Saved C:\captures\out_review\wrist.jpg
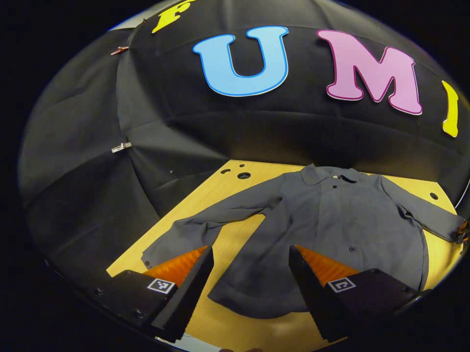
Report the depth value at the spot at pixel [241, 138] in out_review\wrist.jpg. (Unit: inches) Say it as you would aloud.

twenty-five inches

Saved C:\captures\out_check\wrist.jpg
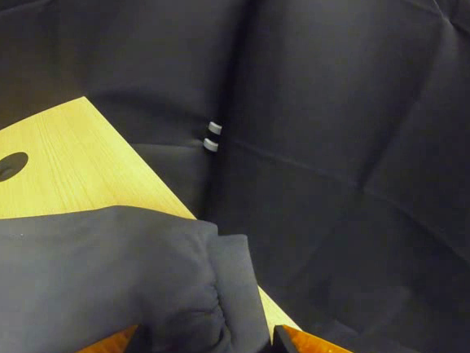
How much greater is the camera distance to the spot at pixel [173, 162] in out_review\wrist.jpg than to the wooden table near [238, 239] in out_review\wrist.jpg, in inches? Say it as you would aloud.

eighteen inches

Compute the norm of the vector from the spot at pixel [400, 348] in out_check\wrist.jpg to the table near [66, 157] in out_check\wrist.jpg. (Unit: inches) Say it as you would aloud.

thirty-three inches

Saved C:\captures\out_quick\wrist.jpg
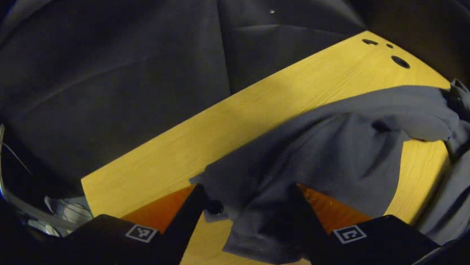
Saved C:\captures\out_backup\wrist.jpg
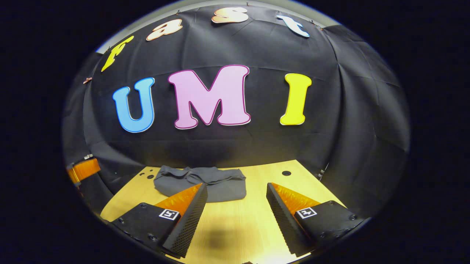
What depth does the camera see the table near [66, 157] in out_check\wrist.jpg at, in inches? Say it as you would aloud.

ten inches

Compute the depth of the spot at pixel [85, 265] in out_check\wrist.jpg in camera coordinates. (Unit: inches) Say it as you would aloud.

six inches

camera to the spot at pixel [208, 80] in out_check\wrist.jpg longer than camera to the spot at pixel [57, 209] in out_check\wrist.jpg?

yep

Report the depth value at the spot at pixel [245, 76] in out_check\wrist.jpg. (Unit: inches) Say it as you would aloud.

eighteen inches

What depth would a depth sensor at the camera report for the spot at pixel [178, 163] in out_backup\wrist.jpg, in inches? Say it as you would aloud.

twenty-five inches

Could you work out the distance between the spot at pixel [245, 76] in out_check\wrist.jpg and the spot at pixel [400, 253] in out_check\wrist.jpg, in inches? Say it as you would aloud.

nineteen inches

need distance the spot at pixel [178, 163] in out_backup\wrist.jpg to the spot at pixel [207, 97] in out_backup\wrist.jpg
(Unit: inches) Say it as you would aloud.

nineteen inches

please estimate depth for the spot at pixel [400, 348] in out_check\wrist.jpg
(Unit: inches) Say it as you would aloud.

seventeen inches

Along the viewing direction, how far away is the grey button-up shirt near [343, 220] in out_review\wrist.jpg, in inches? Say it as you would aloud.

twelve inches

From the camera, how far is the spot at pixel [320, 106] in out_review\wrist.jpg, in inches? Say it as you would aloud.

sixteen inches

